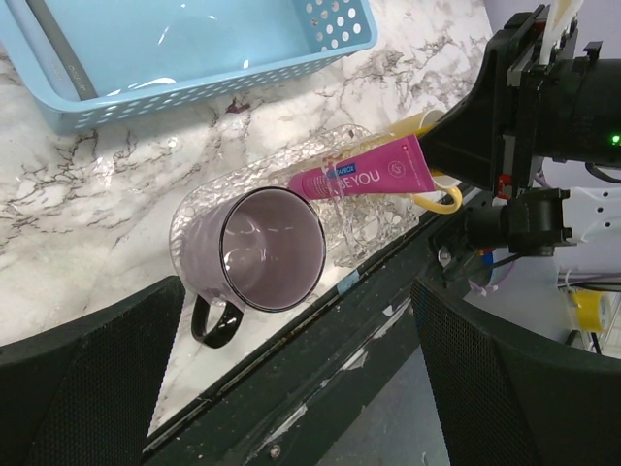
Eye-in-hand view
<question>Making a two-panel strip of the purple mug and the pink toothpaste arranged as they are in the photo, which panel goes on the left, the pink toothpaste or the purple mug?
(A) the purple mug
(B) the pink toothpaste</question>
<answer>(A)</answer>
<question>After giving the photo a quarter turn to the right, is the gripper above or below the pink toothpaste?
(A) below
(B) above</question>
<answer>(B)</answer>
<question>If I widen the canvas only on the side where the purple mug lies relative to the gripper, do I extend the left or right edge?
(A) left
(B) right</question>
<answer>(A)</answer>
